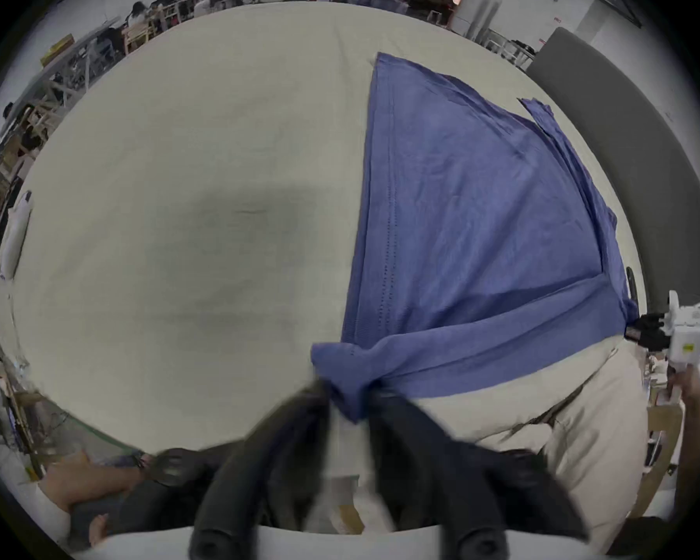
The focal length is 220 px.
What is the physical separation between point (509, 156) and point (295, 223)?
252 mm

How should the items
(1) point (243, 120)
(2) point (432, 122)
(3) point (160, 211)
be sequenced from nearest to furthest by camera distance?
(3) point (160, 211) < (1) point (243, 120) < (2) point (432, 122)

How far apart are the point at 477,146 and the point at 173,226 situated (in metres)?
0.28

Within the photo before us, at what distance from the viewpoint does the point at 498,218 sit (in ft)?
0.50

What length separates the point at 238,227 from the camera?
12.5 centimetres

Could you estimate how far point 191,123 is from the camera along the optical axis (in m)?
0.13

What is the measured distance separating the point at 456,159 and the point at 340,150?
0.10 metres

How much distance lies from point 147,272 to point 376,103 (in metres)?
0.23

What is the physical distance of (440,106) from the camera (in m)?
0.19

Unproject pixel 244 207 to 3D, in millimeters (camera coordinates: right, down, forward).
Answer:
(-68, -47, 128)

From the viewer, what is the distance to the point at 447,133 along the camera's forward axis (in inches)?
6.85

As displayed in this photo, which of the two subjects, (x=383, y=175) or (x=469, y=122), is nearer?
(x=383, y=175)

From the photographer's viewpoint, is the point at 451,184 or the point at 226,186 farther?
the point at 451,184

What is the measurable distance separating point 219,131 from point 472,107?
0.30m

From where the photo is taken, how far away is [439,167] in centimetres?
16.0

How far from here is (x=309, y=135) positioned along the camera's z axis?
0.485ft

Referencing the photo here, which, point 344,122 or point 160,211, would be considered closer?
point 160,211

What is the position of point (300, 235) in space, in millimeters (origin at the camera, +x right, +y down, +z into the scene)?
(-30, -27, 131)

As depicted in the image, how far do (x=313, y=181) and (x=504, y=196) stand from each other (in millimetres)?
172

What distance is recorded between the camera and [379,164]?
0.482 feet

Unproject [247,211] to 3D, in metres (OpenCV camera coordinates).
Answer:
(-0.065, -0.044, 0.128)

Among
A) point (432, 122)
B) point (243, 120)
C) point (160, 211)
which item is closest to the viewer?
point (160, 211)

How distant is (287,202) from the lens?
134 mm
